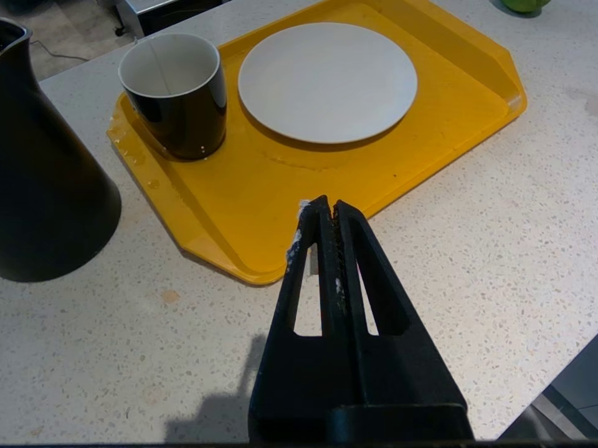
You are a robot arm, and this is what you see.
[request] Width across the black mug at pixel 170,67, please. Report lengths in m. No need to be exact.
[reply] 0.08
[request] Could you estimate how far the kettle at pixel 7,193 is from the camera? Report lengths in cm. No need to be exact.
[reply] 28
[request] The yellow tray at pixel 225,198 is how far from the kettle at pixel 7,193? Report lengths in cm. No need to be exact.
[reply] 18
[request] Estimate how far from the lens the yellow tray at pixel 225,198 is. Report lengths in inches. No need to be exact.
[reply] 16
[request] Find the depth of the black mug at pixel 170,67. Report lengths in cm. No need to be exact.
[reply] 40
